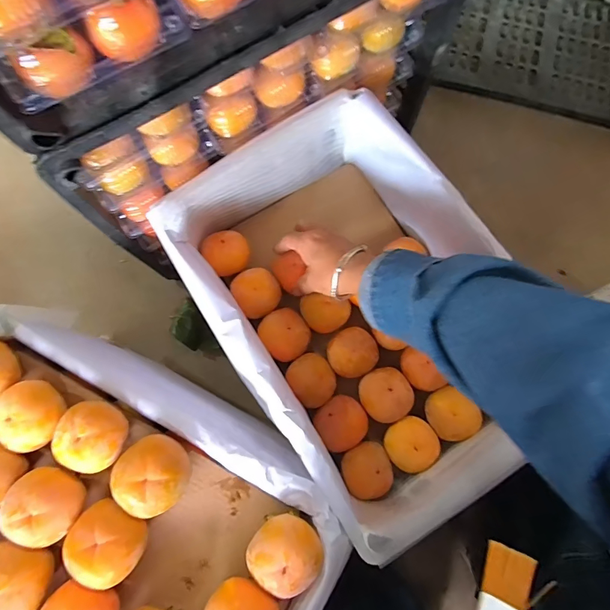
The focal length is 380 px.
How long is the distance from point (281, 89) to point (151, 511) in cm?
43.7

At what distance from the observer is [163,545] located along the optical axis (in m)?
0.360

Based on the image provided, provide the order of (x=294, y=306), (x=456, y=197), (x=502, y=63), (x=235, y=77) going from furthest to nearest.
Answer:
1. (x=502, y=63)
2. (x=294, y=306)
3. (x=456, y=197)
4. (x=235, y=77)

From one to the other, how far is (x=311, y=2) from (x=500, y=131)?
19.58 inches

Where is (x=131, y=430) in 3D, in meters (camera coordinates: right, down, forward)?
(-0.173, 0.125, 0.380)

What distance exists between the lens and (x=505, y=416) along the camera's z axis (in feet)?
0.861

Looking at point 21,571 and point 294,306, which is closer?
point 21,571

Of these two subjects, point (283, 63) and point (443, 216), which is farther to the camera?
point (443, 216)

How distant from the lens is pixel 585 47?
0.713 metres

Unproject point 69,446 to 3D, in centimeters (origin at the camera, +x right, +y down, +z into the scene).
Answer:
(-20.5, 12.4, 33.2)

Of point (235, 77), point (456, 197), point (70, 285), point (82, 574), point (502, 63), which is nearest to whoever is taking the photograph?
point (82, 574)

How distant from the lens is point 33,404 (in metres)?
0.349

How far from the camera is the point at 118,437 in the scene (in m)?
0.348

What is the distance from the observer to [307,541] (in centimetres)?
33.1

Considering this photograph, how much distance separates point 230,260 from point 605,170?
67.7cm

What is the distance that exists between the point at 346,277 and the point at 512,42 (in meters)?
0.658

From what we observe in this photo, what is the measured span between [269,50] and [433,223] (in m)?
0.252

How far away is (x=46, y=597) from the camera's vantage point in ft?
1.061

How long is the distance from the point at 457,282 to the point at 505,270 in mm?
38

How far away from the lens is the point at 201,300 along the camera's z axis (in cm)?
39.0

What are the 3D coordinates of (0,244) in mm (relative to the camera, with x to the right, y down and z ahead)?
(-515, -103, 645)

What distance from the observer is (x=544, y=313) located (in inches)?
9.61
